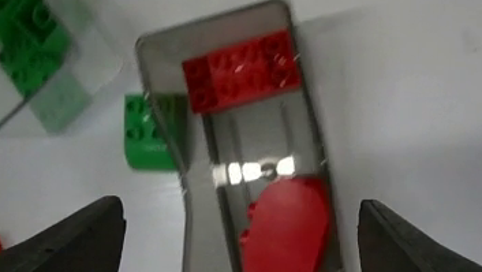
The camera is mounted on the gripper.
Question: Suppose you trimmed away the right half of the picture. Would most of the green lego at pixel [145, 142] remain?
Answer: yes

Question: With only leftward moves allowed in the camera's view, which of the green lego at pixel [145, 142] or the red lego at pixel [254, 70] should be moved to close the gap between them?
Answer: the red lego

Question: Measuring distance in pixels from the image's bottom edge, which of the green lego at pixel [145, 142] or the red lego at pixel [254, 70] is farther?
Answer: the red lego

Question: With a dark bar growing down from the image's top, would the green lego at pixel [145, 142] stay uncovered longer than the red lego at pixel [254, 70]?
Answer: yes

